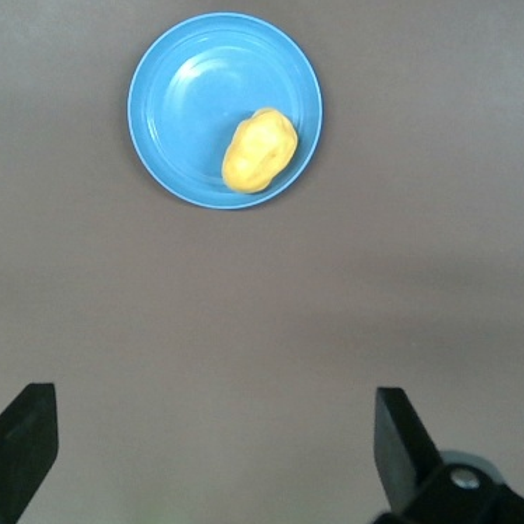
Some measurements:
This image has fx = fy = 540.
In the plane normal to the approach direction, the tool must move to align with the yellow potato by 0.021 m to the right and 0.074 m up.
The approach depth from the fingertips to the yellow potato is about 0.379 m.
